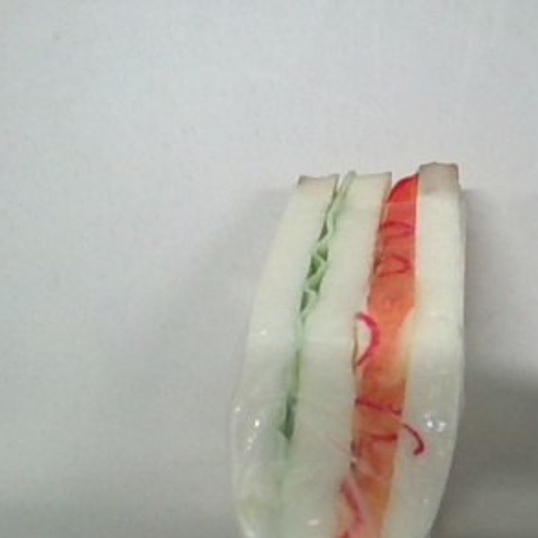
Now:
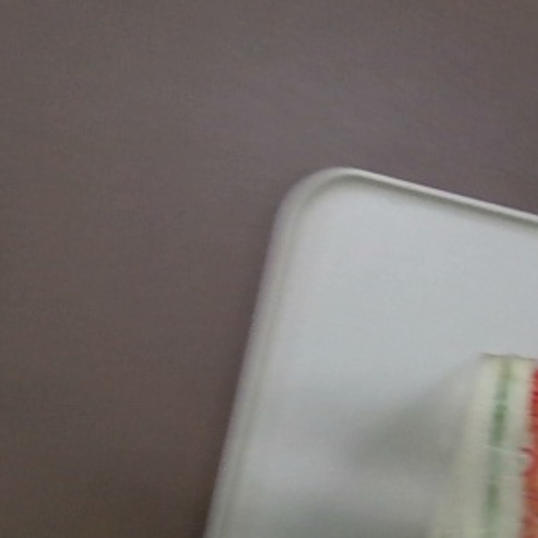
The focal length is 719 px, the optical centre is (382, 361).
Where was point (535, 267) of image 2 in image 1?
[340, 2]
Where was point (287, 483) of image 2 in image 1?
[18, 466]
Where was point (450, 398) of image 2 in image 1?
[248, 266]
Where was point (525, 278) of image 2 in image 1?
[328, 26]
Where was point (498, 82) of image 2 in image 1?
out of view
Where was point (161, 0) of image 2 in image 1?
out of view
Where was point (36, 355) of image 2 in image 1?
out of view
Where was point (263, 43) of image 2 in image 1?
out of view
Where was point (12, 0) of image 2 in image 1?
out of view
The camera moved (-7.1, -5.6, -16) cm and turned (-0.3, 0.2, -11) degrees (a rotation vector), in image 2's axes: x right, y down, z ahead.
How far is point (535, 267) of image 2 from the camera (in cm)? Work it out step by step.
In image 1: (340, 2)
Lens distortion: small
With the camera's turn undone = (340, 2) rotated by (0.3, -0.2, 11) degrees = (407, -4)
Disparity in y = -4 - 267 = -271 px
Pixels from centre = -4 - 361 = -365 px
Depth = (focal length * move down - pixels from centre * move ahead) / disparity = (719 * (-5.6) - (-365) * (-16)) / (-271) = (-4026.4 - 5840) / (-271) = -9866.4 / (-271) = 36.4 cm
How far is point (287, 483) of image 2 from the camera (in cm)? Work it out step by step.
In image 1: (18, 466)
Lens distortion: small
With the camera's turn undone = (18, 466) rotated by (0.3, -0.2, 11) degrees = (2, 391)
Disparity in x = 2 - 287 = -285 px
Pixels from centre = 2 - 382 = -380 px
Depth = (focal length * move right - pixels from centre * move ahead) / disparity = (719 * (-7.1) - (-380) * (-16)) / (-285) = (-5104.9 - 6080) / (-285) = -11184.9 / (-285) = 39.2 cm
